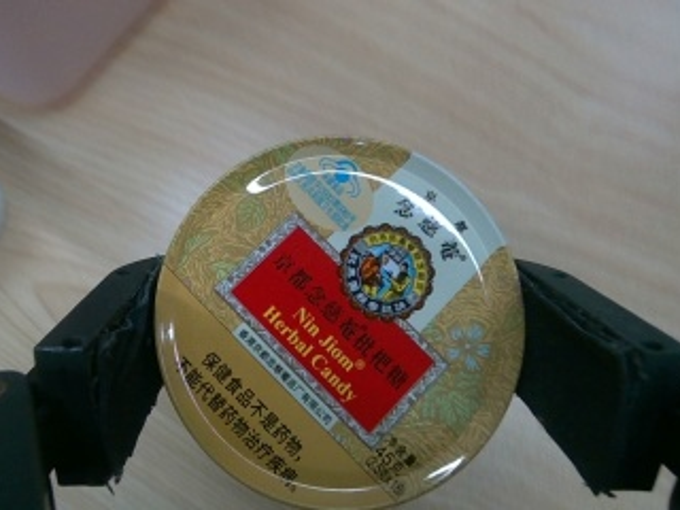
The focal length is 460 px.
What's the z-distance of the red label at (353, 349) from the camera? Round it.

8 cm

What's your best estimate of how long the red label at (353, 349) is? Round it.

3 cm

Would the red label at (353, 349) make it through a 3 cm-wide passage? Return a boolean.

true

